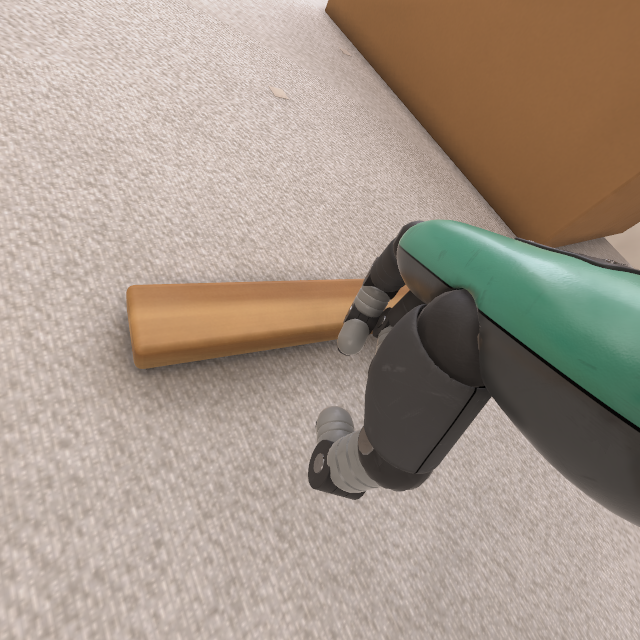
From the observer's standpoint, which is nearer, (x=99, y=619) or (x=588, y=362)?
(x=588, y=362)

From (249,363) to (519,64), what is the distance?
0.70 metres

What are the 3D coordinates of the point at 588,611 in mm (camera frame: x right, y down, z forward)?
(215, 233, 256)

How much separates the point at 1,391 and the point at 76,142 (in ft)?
0.72

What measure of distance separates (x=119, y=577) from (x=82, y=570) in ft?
0.05

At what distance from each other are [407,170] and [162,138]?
0.39 meters

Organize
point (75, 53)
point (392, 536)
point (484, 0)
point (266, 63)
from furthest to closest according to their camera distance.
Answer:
1. point (484, 0)
2. point (266, 63)
3. point (75, 53)
4. point (392, 536)

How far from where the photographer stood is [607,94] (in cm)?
48.2

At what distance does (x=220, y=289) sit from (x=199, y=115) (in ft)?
0.88

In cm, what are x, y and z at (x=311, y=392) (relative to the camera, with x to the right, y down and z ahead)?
(-0.7, 5.6, 24.9)

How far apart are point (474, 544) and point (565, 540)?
0.365 feet

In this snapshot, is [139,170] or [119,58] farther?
[119,58]

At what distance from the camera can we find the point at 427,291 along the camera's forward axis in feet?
0.38

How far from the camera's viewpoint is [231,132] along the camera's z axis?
382mm

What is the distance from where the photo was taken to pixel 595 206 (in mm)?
521

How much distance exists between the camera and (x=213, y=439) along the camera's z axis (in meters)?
0.20

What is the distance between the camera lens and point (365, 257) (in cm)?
37.1

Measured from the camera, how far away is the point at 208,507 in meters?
0.18

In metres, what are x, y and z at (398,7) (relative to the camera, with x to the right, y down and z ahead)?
(0.172, -0.686, 0.703)

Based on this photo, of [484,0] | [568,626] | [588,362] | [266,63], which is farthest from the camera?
[484,0]

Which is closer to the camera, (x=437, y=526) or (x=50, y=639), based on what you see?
(x=50, y=639)

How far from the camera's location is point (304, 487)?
0.21 metres

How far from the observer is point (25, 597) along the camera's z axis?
0.451ft
